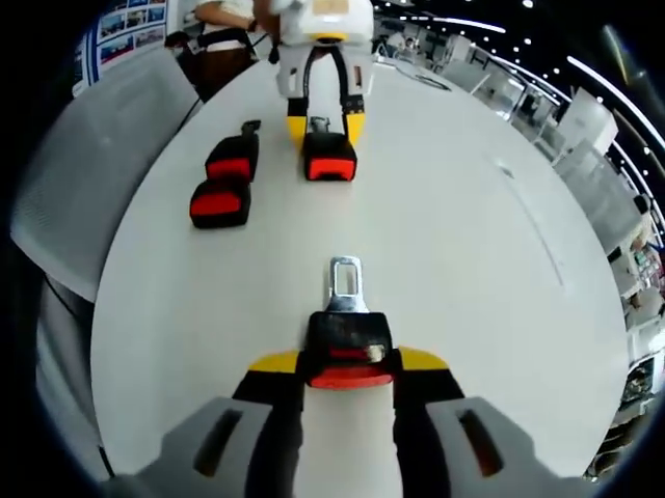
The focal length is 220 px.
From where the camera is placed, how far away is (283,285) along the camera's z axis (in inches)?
6.09

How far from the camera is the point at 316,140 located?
8.21 inches

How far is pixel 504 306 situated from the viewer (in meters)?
0.172

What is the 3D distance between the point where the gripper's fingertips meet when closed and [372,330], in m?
0.023

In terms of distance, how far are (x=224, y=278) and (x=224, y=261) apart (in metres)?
0.014

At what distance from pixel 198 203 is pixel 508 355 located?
0.306 metres

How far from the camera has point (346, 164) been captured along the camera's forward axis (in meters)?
0.200

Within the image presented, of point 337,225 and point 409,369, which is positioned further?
point 337,225

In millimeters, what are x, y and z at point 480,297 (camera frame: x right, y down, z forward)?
(131, 40, 173)

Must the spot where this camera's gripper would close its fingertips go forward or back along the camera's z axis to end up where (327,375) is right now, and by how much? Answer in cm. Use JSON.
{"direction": "back", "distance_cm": 2.2}

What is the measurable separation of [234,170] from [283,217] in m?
0.070

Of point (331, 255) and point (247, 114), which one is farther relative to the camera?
point (247, 114)

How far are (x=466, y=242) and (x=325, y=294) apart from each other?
0.156m

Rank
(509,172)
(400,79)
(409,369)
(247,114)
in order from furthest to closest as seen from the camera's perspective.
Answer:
(400,79) → (509,172) → (247,114) → (409,369)

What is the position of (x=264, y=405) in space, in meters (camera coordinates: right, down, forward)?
(-0.027, 0.053, 0.061)

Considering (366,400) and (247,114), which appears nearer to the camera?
(366,400)

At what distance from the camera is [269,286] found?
152 millimetres

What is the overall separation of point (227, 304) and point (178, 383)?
0.074m

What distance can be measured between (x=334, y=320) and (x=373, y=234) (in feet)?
0.299

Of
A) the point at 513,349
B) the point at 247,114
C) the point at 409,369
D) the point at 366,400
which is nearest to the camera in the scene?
the point at 409,369

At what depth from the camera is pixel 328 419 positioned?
4.37 inches

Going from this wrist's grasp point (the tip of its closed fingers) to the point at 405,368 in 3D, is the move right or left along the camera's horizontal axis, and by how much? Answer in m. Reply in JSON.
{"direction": "right", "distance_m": 0.024}

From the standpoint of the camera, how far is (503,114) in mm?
3281

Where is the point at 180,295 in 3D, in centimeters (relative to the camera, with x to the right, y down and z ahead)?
(-12.4, 3.2, 13.6)

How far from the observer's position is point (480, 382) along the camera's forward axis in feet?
0.432

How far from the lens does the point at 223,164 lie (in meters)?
0.176

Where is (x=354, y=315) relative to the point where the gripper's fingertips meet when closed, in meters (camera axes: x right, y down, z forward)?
(0.005, -0.025, 0.003)
